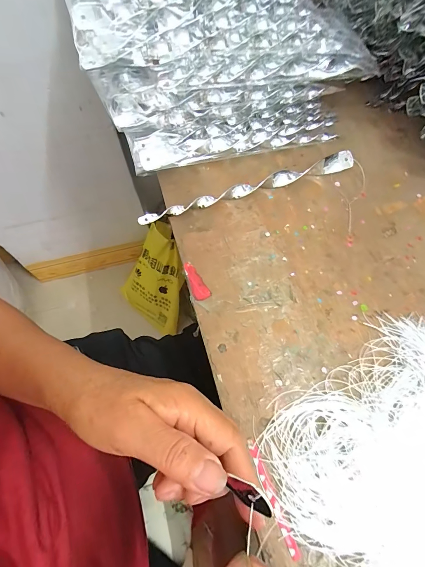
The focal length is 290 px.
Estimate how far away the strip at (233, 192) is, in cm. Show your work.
Opposite edges: (141, 225), (353, 157)
True span ≈ 28.0 cm
Apparent span = √((353 − 141)² + (225 − 157)²) = 223 px
Depth = focal length × true span ÷ apparent span = 290 × 28.0 ÷ 223 = 36.4 cm
